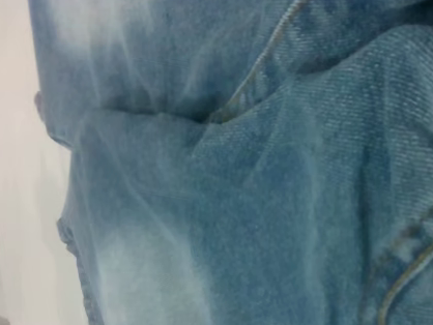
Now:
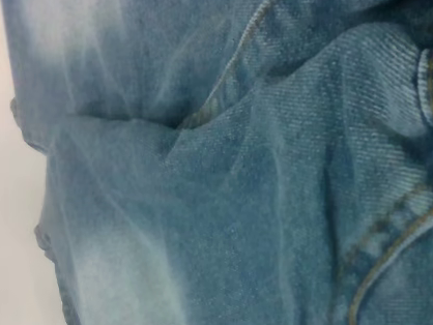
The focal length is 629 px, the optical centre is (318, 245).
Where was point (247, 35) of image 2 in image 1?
[279, 30]
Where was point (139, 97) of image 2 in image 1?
[164, 92]
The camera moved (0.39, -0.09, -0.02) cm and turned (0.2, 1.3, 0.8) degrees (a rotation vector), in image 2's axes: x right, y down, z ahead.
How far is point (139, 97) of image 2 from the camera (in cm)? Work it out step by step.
Same point in image 1: (164, 92)
Lens distortion: small
Corrected for the turn = (164, 92) rotated by (-0.2, -1.3, -0.8) degrees = (147, 96)
Parallax in x = 147 − 139 = 8 px, too small to triangulate
Depth by eye ≈ 30.7 cm
